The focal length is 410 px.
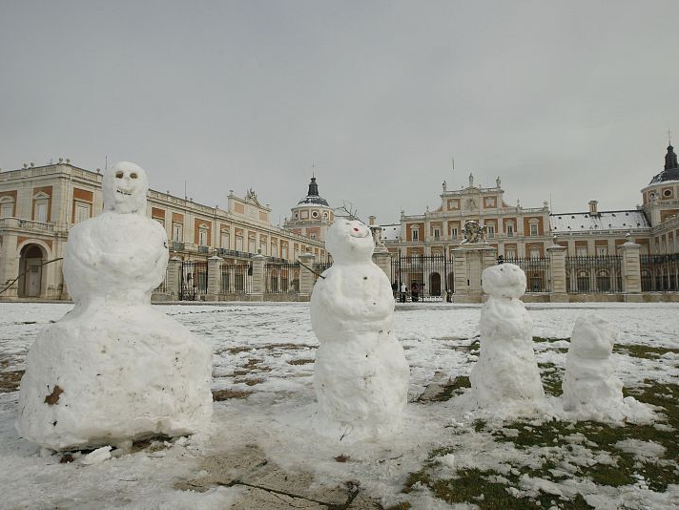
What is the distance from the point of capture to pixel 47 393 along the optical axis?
8.46ft

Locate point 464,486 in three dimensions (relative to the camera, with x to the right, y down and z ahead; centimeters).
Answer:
(67, 124, 216)

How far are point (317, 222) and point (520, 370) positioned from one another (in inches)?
2273

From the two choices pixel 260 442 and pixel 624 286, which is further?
pixel 624 286

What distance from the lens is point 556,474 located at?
2.28 m

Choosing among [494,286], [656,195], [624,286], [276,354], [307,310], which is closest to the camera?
[494,286]

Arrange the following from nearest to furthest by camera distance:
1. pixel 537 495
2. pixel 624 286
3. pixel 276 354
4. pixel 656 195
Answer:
pixel 537 495 < pixel 276 354 < pixel 624 286 < pixel 656 195

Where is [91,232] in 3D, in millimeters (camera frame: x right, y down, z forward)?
(-1769, -159, 2940)

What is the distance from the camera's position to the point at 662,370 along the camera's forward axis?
471cm

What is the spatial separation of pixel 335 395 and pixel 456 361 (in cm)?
307

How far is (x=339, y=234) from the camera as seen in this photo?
3.24 m

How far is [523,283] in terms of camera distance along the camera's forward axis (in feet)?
11.6

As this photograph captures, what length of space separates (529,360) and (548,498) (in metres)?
1.50

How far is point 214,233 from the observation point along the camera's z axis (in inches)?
1583

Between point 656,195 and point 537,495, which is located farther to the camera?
point 656,195

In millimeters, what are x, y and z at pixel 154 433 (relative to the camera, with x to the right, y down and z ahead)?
(-1269, 1219, 2814)

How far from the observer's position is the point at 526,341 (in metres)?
3.48

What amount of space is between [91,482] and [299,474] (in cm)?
114

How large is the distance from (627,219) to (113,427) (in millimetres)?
61955

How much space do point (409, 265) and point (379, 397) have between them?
4724 cm

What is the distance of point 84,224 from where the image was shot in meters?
3.01

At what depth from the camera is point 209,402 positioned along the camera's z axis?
122 inches

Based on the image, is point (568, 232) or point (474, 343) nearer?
point (474, 343)
